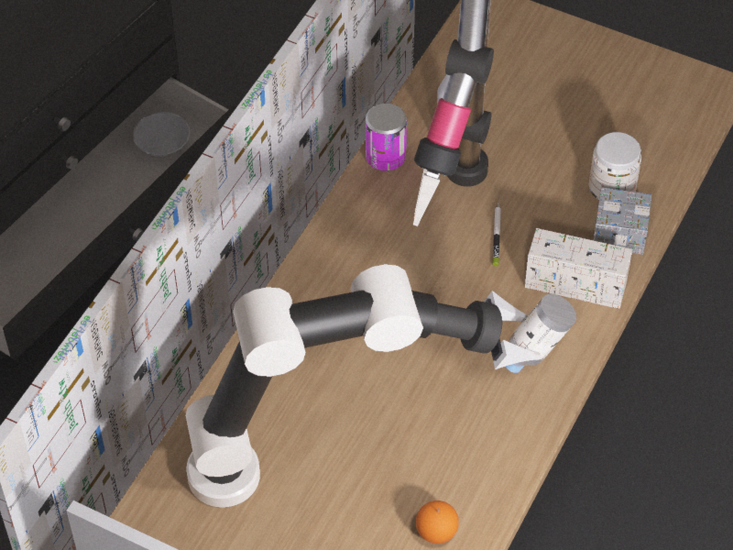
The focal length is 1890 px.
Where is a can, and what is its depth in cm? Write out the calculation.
Pixel: (386, 137)
Edge pixels: (386, 104), (386, 170)
Span in pixels = 170 − 104 = 66 px
Physical span ≈ 12.5 cm
Depth = focal length × physical span / span in pixels = 1890 × 12.5 / 66 = 358.0 cm
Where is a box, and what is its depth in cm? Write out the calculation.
Pixel: (623, 218)
Edge pixels: (618, 246), (626, 191)
Span in pixels = √((626 − 618)² + (246 − 191)²) = 56 px
Physical span ≈ 10.0 cm
Depth = focal length × physical span / span in pixels = 1890 × 10.0 / 56 = 337.5 cm
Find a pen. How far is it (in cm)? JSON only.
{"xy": [497, 236], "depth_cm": 335.8}
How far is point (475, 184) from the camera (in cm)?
343.6
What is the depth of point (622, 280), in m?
3.21
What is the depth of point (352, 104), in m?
3.79
